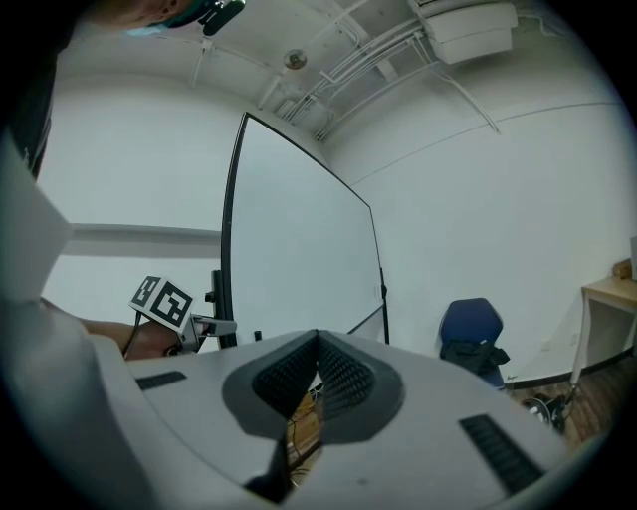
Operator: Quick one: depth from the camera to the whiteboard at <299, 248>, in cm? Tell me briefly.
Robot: About 51.4 cm from the camera.
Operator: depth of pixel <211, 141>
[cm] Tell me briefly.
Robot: Around 86.4 cm.
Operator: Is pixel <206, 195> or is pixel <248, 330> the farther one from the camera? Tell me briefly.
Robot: That's pixel <206, 195>.
